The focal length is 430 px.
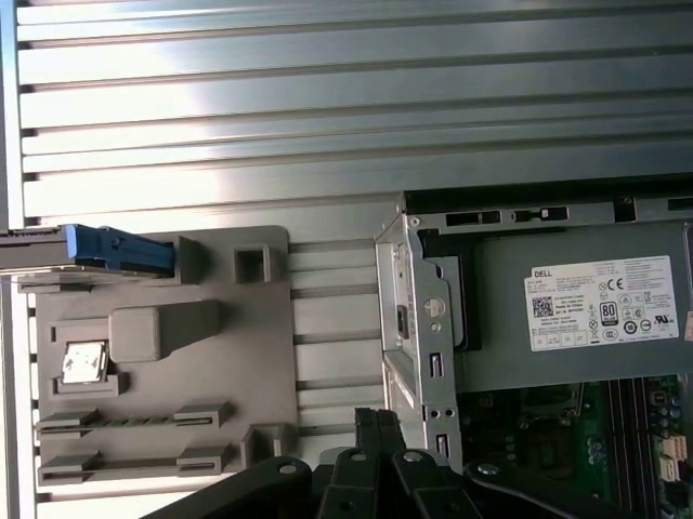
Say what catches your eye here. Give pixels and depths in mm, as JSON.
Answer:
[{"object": "grey fixture plate", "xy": [260, 325], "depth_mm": 368}, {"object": "disk", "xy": [107, 247], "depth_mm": 234}, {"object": "open computer case", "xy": [418, 325], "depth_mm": 202}, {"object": "small silver chip", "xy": [81, 362], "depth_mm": 353}]

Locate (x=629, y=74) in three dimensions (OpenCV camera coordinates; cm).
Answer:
(25.9, -17.5, 38.8)

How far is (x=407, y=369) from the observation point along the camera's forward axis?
0.928ft

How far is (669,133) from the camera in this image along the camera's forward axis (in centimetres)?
38.6

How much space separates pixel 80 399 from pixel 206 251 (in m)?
0.165

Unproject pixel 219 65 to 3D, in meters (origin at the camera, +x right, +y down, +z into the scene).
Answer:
(-0.114, -0.180, 0.382)

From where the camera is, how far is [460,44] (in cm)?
38.6

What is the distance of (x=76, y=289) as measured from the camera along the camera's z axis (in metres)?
0.349

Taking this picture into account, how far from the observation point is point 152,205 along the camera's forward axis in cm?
37.6

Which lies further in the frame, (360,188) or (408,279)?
(360,188)

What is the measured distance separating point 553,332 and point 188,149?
0.325 metres

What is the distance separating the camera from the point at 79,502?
0.365 meters

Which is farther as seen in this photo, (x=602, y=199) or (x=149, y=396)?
(x=149, y=396)

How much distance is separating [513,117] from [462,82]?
0.056 metres

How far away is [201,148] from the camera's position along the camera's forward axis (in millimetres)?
379

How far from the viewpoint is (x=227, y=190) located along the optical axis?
0.378m

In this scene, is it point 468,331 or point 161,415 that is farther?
point 161,415

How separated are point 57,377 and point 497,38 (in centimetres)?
48.7
